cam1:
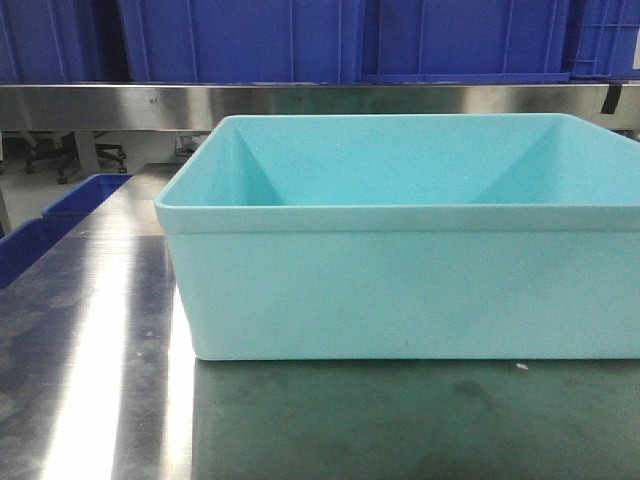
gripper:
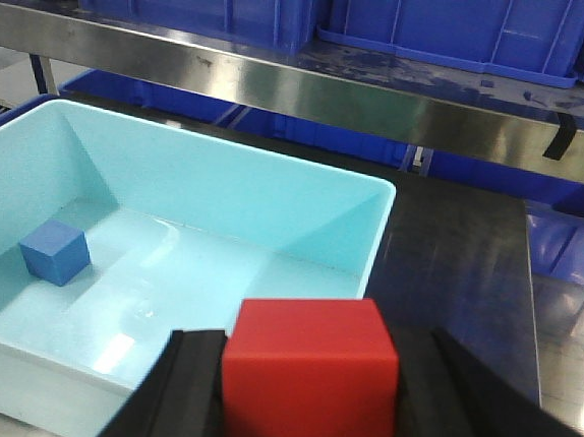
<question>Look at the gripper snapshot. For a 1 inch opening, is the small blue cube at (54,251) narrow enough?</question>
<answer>no</answer>
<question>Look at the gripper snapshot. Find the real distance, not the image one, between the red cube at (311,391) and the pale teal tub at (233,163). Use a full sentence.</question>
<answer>Measured in 3D, the distance from the red cube at (311,391) to the pale teal tub at (233,163) is 13.9 inches.</answer>
